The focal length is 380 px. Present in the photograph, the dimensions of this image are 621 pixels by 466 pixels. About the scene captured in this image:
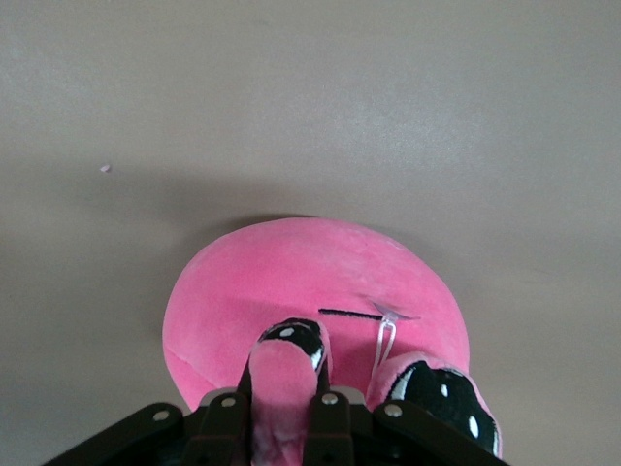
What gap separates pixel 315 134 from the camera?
274 millimetres

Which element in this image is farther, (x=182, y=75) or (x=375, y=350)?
(x=182, y=75)

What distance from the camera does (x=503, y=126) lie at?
0.277 meters

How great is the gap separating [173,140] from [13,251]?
15.0 centimetres

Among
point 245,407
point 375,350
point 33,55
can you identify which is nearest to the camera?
point 245,407

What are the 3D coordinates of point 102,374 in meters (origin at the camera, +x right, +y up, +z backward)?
(-0.172, -0.114, -0.304)

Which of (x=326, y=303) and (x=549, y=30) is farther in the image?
(x=549, y=30)

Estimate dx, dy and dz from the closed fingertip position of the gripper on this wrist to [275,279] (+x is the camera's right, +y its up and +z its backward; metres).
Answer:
(-0.008, 0.038, -0.021)

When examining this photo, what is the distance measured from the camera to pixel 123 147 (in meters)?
0.270

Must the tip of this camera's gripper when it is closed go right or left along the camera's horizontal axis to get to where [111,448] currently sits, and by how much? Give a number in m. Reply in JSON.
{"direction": "left", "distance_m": 0.041}

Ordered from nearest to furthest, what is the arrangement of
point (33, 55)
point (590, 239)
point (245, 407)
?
1. point (245, 407)
2. point (33, 55)
3. point (590, 239)

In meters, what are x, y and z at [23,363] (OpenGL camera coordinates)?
(-0.232, -0.104, -0.299)

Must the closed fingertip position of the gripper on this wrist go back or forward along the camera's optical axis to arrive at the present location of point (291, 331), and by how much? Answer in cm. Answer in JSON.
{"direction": "back", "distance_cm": 2.0}

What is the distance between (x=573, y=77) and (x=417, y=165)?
130mm

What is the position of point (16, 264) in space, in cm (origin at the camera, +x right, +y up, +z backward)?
(-22.6, -2.3, -28.4)

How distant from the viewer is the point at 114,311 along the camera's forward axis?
294 millimetres

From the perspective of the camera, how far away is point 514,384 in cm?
31.9

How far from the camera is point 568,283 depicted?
303 mm

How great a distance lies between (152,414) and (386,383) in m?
0.088

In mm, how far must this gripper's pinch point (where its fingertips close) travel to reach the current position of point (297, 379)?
45

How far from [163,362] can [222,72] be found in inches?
9.02

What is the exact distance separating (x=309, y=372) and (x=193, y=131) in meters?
0.206

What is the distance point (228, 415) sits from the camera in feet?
0.359

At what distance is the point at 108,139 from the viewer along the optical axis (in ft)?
0.882

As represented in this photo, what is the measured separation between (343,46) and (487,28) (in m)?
0.103

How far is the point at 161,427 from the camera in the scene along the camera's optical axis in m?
0.104

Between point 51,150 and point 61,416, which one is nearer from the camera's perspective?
point 51,150
